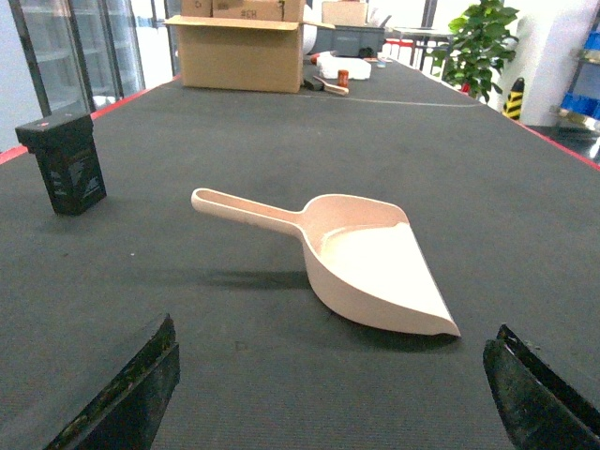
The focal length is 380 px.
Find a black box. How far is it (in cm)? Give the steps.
Position in the image: (59, 140)
Edges: (50, 116), (83, 212)
Apparent span = sqrt((83 - 50)**2 + (212 - 116)**2) = 102 px
Physical span ~ 14.1 cm
Distance from the camera = focal length * physical span / apparent span = 380 * 14.1 / 102 = 52.5 cm
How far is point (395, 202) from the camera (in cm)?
64.8
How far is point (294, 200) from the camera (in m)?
0.652
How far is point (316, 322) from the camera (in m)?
0.386
